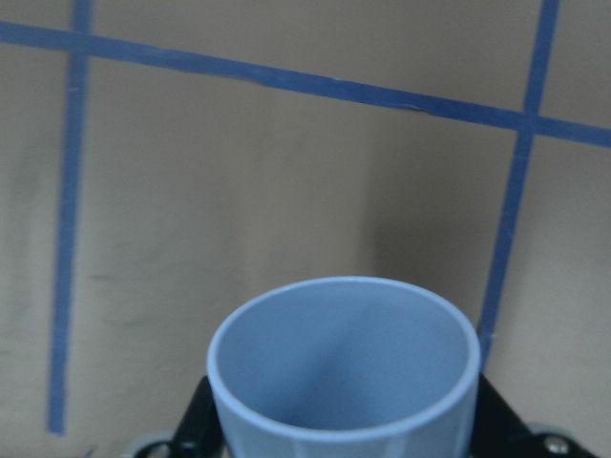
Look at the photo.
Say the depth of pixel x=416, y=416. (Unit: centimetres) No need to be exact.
11 cm
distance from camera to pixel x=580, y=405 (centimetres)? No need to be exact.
27 cm
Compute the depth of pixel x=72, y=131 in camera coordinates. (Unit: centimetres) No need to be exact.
23 cm
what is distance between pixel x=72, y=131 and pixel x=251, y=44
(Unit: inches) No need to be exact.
4 in
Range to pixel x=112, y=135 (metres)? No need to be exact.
0.23 m
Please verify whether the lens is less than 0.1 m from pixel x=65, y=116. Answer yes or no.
no
